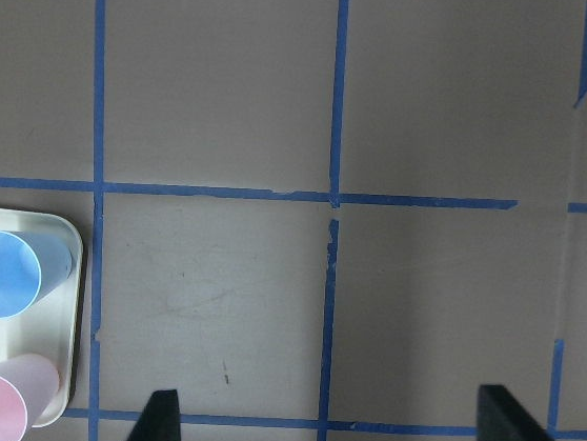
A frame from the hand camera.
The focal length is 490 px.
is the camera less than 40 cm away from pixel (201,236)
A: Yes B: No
B

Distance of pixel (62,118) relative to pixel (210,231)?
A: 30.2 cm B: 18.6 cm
B

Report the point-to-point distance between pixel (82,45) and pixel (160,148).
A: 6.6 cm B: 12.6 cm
B

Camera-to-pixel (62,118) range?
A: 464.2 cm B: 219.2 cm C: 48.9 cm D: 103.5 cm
C

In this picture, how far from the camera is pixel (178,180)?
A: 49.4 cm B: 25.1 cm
A

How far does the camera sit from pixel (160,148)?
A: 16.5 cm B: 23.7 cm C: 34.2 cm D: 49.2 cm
D

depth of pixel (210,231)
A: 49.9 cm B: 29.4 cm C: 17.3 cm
A

